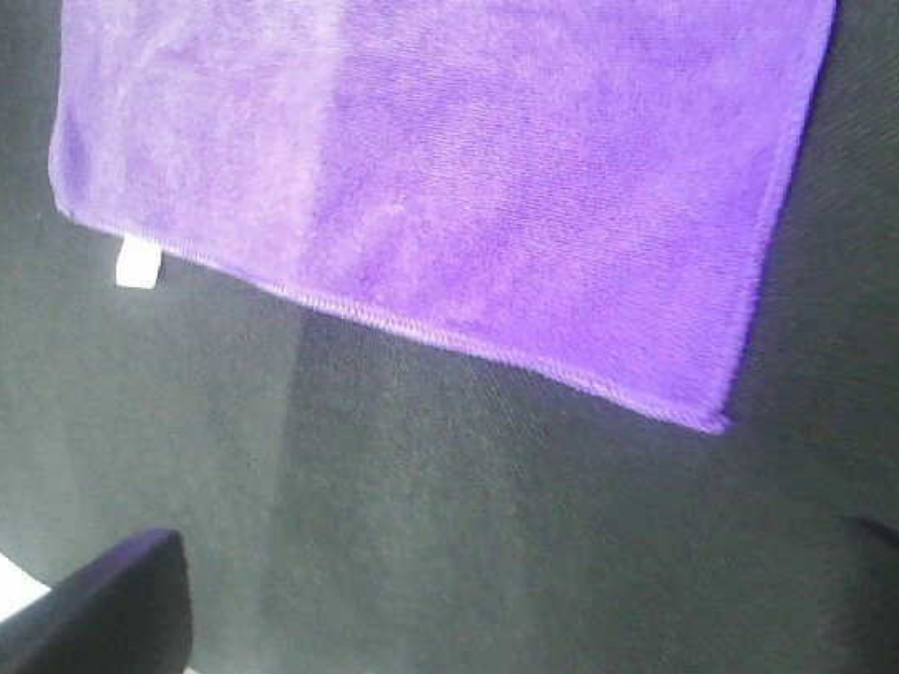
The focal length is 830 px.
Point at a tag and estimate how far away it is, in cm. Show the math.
Location: (136, 261)
Opposite edges: (133, 287), (143, 239)
Size in the image = sqrt((143 - 133)^2 + (287 - 239)^2) = 49 px
Real size ≈ 2.2 cm
Depth = focal length * real size / size in the image = 830 * 2.2 / 49 = 37.3 cm
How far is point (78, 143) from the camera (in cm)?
36.1
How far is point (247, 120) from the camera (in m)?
0.306
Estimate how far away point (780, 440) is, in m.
0.222
